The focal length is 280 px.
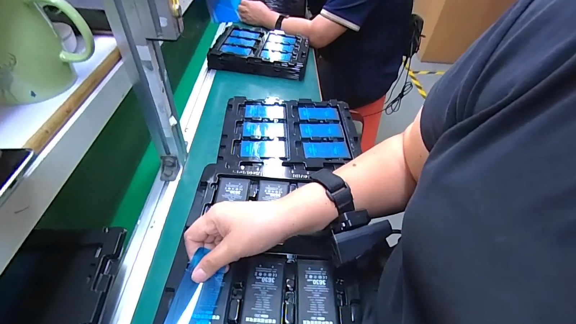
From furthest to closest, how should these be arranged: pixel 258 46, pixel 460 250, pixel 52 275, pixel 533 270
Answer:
pixel 258 46 → pixel 52 275 → pixel 460 250 → pixel 533 270

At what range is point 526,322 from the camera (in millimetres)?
118

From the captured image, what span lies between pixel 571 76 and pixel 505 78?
31 millimetres

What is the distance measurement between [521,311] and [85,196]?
75.9 cm

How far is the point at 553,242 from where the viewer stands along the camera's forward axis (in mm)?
121

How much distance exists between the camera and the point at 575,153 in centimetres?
12.6

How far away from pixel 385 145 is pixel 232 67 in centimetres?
59.2

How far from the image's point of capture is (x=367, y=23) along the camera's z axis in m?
0.942

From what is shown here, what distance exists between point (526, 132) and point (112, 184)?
74.7 centimetres

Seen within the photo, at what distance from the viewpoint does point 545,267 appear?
0.390 feet

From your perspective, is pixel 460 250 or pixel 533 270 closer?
pixel 533 270

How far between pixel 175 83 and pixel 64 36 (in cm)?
81.6

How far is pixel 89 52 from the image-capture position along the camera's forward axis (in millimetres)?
292

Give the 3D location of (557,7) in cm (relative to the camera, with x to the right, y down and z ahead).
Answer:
(14.8, -8.5, 15.2)

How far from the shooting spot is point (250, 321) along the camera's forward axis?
0.292m

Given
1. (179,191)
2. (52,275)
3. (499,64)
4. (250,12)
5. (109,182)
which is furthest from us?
(250,12)

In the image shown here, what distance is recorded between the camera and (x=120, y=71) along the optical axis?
39.3 cm

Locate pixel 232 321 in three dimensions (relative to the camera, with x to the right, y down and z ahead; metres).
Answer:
(-0.059, 0.168, 0.291)

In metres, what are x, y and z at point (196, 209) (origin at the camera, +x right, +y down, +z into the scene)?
(-0.126, 0.065, 0.382)

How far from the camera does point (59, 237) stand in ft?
1.146

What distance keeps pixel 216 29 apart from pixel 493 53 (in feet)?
3.358

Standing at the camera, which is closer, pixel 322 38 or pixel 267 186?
pixel 267 186

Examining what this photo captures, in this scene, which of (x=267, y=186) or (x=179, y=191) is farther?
(x=179, y=191)
